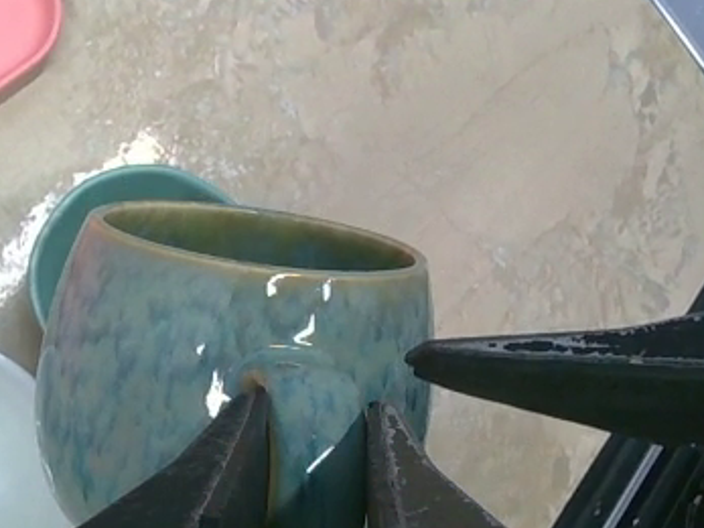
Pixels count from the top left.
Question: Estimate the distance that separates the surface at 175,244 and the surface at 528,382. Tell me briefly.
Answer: 11.5 cm or so.

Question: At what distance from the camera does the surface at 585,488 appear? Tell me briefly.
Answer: It's about 42.9 cm away.

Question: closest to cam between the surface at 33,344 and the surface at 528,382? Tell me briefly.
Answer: The surface at 528,382 is closer to the camera.

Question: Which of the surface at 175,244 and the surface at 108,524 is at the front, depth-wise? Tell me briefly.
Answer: Pretty sure it's the surface at 108,524.

